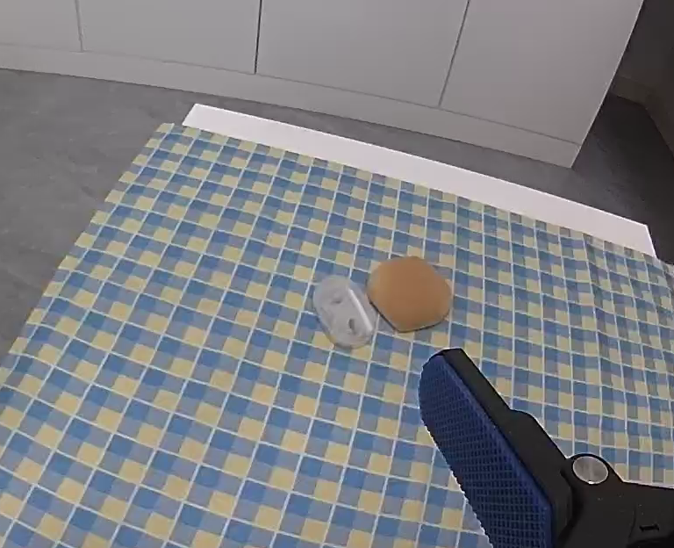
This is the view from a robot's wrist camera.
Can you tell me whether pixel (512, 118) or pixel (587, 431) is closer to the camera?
pixel (587, 431)

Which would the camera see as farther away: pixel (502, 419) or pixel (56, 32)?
pixel (56, 32)

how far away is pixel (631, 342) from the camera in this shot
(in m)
0.456

